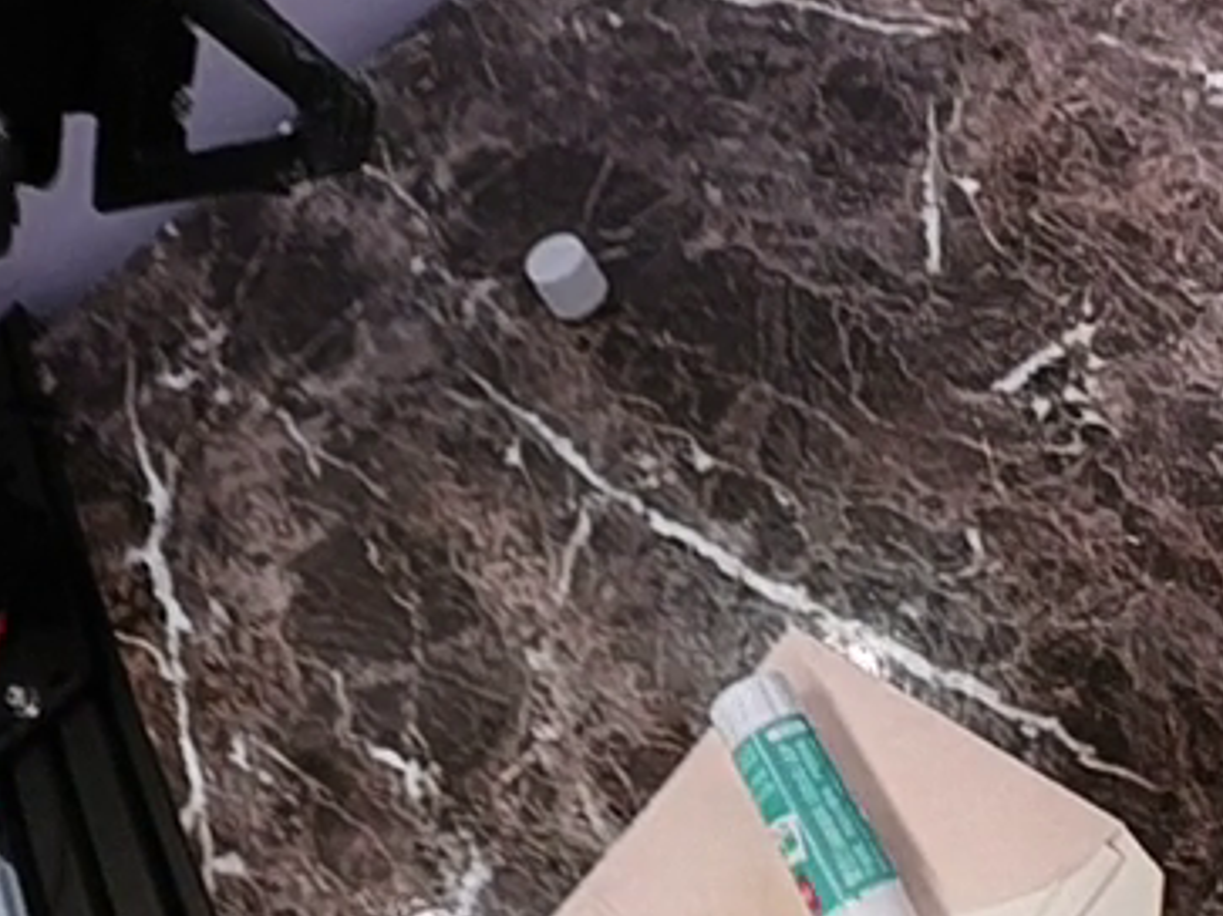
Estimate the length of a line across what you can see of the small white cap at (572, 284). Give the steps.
Real span ≈ 3.4 cm
Edge pixels: (542, 239), (592, 315)
Span in pixels = √((592 - 542)² + (315 - 239)²) = 91 px
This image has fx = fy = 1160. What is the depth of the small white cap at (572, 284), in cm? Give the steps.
Depth = focal length × real span / span in pixels = 1160 × 3.4 / 91 = 43.3 cm
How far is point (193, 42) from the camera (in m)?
0.23
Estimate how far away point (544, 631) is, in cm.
35.9
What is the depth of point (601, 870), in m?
0.30
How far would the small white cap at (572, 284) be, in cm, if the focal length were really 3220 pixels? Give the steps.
Depth = focal length × real span / span in pixels = 3220 × 3.4 / 91 = 120.3 cm
